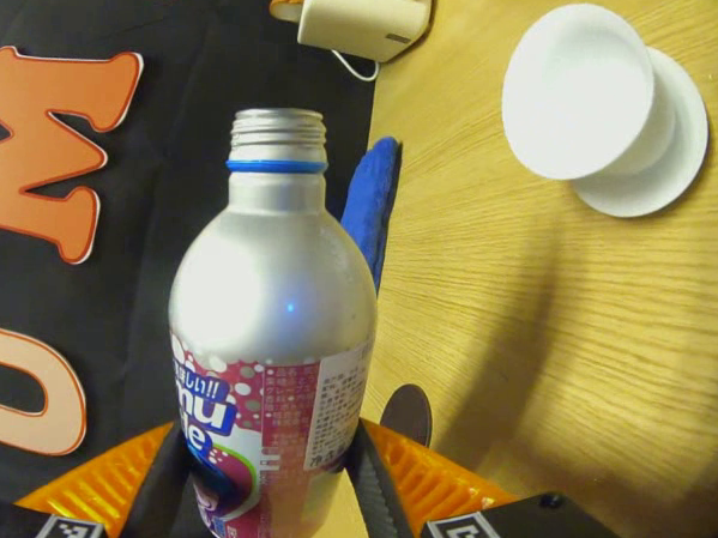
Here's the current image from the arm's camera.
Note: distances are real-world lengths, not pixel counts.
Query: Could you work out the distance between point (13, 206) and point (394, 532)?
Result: Between point (13, 206) and point (394, 532), the distance is 50.6 centimetres.
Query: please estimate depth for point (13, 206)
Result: From the viewpoint of this photo, point (13, 206) is 31.3 centimetres away.
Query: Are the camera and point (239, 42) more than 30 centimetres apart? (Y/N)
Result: Y.
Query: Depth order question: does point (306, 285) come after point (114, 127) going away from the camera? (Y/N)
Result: N.
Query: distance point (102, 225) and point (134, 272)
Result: The 3D distance between point (102, 225) and point (134, 272) comes to 7.5 centimetres.
